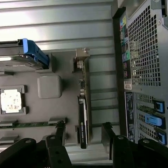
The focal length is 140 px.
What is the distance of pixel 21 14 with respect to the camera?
304 millimetres

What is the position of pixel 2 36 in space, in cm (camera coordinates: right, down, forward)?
(-18.5, -10.9, 30.2)

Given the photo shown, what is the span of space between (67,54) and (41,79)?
15.5cm

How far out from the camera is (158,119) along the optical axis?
18.3 cm

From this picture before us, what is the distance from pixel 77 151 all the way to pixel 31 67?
222 mm

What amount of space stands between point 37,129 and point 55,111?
5.6 cm

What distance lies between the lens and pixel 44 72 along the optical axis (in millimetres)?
281

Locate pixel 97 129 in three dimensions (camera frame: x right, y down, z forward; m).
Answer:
(0.032, 0.105, 0.321)

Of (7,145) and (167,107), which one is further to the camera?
(7,145)

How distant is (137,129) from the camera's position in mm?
299

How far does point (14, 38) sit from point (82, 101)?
213 mm

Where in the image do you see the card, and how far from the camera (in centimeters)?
(83, 105), 23.6 centimeters

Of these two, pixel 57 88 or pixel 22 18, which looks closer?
pixel 57 88

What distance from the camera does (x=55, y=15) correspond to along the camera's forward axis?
1.014 feet

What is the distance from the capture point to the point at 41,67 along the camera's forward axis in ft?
0.828

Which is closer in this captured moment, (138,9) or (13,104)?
(138,9)

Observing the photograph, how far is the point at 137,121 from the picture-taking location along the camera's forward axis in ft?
0.987

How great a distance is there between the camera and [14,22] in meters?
0.303
